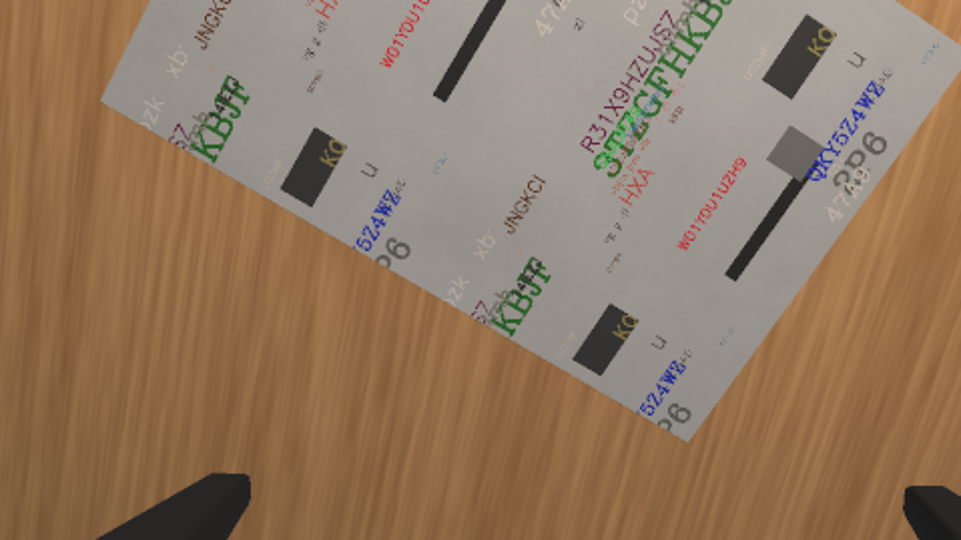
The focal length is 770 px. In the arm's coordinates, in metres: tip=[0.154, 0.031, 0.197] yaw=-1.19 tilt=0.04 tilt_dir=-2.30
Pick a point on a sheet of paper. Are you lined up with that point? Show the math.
Sheet of paper: at (524, 53)
Going straight down, the gripper lands at: (570, 166)
Gap right in the image ≈ -0.020 m
Gap up in the image ≈ 0.048 m
Image right, in the arm's axes = (cos(yaw), sin(yaw)) = (cos(-1.19), sin(-1.19)) = (0.372, -0.928)
Image up, in the arm's axes = (-sin(yaw), cos(yaw)) = (0.928, 0.372)
Move = gap right × image right + gap up × image up = -0.020 × (0.372, -0.928) + 0.048 × (0.928, 0.372) = (0.037, 0.036) m
New position = tip + move = (0.154, 0.031) + (0.037, 0.036) = (0.191, 0.067) m
Length of the move = √(0.037² + 0.036²) = 0.052 m
Lined up (within 0.02 m)? 0.052 ≥ 0.02, so no
